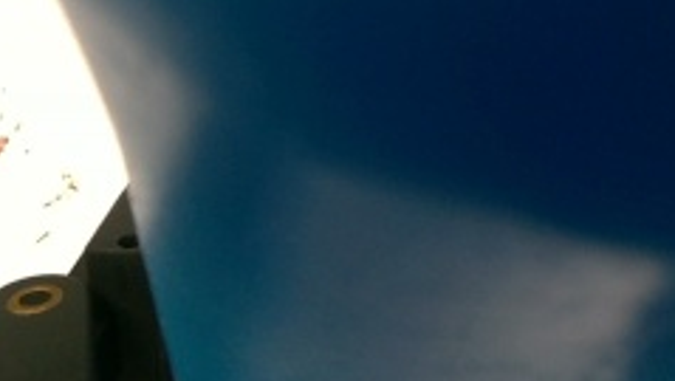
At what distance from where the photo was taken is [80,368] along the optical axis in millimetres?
64

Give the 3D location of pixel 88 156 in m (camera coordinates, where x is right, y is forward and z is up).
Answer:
(-0.086, 0.206, 0.012)

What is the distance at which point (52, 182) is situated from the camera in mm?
199

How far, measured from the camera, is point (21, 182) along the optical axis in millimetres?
198

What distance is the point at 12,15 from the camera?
251 millimetres

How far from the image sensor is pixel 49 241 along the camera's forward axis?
0.18 m

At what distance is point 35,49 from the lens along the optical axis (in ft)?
0.79

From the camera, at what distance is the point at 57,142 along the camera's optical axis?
0.687 ft

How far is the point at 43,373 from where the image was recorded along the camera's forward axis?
2.49 inches

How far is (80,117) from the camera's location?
218 mm
